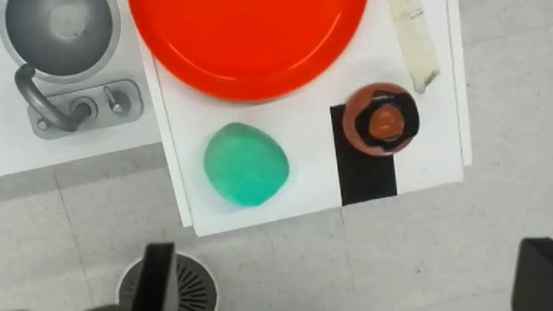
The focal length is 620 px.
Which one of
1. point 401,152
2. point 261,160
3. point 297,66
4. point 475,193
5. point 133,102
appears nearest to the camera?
point 261,160

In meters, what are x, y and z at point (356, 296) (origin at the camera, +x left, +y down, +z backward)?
(-0.188, 0.337, -1.478)

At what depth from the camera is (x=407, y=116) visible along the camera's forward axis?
1.659 feet

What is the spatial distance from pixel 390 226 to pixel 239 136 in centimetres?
103.3

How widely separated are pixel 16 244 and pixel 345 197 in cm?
102.7

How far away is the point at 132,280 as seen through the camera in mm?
1357

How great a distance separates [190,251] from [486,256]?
69.8 cm

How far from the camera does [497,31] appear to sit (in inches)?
54.16

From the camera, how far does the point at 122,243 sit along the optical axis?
136.7cm

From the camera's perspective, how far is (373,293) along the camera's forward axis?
148.1 centimetres

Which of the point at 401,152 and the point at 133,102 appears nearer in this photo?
the point at 401,152

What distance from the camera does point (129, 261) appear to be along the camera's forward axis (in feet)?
4.525

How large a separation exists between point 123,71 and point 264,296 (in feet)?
2.475

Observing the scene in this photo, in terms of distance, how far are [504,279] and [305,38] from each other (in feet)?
3.972

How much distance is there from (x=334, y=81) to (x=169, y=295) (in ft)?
1.330

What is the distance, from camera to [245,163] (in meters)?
0.469

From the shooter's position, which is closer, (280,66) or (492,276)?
(280,66)

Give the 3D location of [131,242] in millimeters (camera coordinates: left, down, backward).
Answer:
(325, 195, -1369)

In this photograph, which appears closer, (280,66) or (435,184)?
(280,66)

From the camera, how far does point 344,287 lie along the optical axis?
1467 millimetres

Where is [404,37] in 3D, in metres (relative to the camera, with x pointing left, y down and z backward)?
(-0.102, -0.094, -0.515)

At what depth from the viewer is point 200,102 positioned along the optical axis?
1.670 ft

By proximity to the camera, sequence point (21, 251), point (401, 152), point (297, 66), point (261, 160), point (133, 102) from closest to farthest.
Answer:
point (261, 160), point (297, 66), point (401, 152), point (133, 102), point (21, 251)
